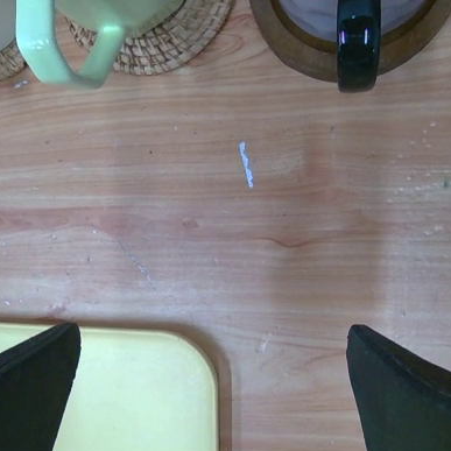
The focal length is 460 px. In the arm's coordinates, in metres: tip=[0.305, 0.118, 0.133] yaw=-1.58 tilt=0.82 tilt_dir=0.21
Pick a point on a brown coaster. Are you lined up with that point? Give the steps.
Brown coaster: pixel (173, 43)
Going straight down, the gripper lands at: (265, 295)
Error right in the picture: about -0.052 m
Error up in the picture: about 0.144 m
Picture right, in the arm's axes = (cos(yaw), sin(yaw)) = (cos(-1.58), sin(-1.58)) = (-0.009, -1.000)
Picture up, in the arm's axes = (-sin(yaw), cos(yaw)) = (1.000, -0.009)
Move = error right * picture right + error up * picture up = -0.052 * (-0.009, -1.000) + 0.144 * (1.000, -0.009) = (0.144, 0.051) m
New position = tip + move = (0.305, 0.118) + (0.144, 0.051) = (0.449, 0.169) m
Distance to move = sqrt(0.144^2 + 0.051^2) = 0.153 m
Lined up (within 0.02 m)? 0.153 >= 0.02, so no
